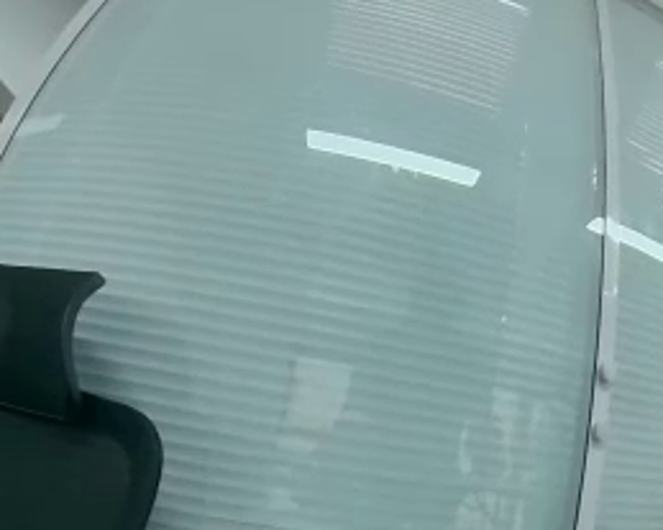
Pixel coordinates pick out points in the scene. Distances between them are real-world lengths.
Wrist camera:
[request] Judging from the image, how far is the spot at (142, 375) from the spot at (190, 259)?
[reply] Straight line: 6.8 inches.
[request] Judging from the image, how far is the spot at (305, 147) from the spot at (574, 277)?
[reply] Straight line: 18.6 inches.
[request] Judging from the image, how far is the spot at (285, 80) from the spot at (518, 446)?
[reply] Straight line: 27.7 inches.
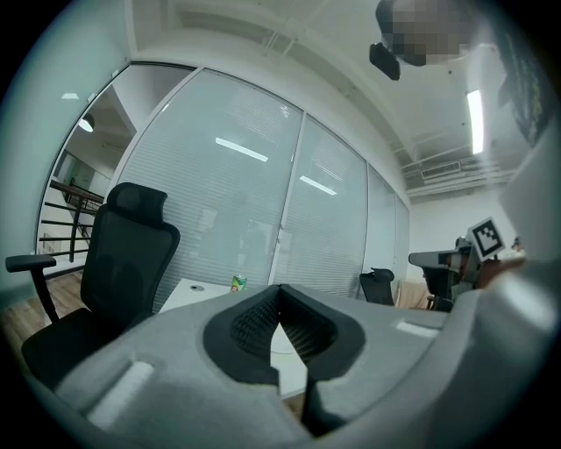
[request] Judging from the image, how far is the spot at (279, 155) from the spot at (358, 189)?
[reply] Straight line: 39.3 inches.
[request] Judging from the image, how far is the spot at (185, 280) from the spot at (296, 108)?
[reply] Straight line: 65.4 inches.
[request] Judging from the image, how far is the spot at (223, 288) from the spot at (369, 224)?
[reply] Straight line: 63.4 inches.
